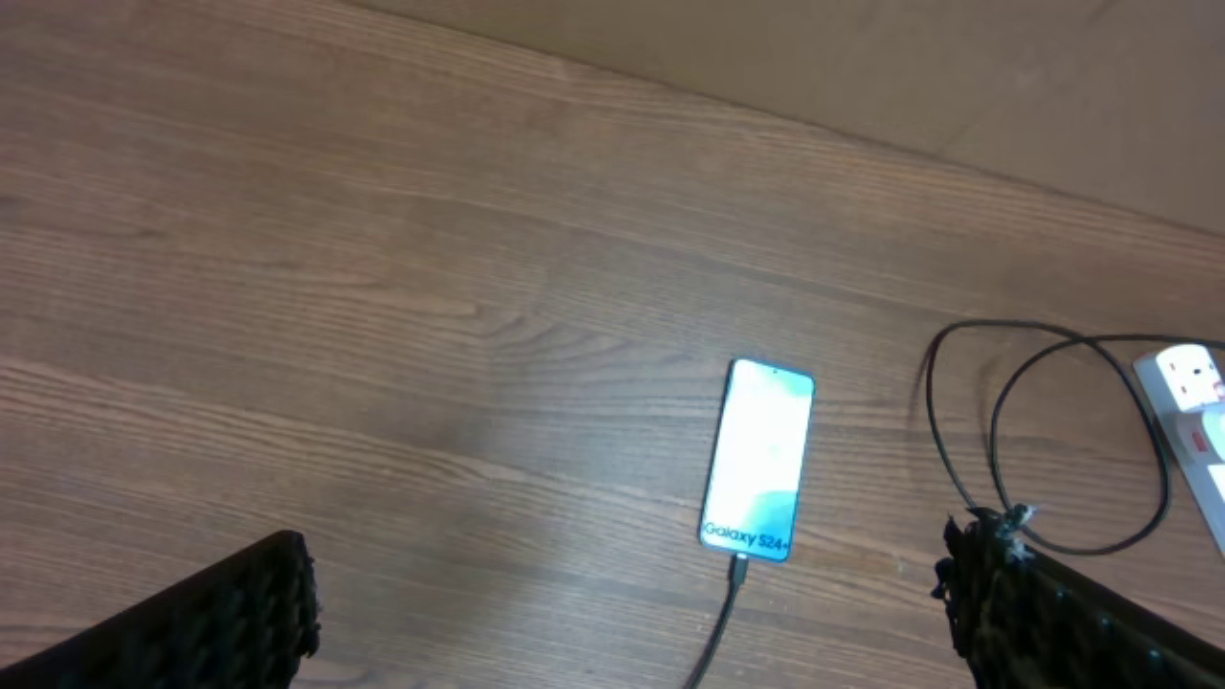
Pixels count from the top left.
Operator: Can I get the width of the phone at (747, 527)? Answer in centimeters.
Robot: 7.5
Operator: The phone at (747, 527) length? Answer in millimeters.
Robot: 157
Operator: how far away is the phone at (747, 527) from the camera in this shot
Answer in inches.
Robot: 19.7
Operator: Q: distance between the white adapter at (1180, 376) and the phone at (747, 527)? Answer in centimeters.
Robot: 43.5
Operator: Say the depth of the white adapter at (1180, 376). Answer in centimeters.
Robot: 56.7
